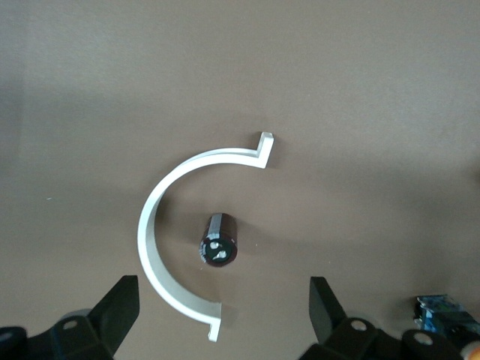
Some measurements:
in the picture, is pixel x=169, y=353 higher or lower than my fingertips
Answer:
lower
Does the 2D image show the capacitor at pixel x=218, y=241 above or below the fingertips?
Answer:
above
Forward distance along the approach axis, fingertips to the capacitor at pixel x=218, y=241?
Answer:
5.7 cm
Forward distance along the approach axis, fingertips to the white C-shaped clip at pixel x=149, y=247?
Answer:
8.9 cm
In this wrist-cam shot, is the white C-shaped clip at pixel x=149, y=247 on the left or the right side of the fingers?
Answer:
left
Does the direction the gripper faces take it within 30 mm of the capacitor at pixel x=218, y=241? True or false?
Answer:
true
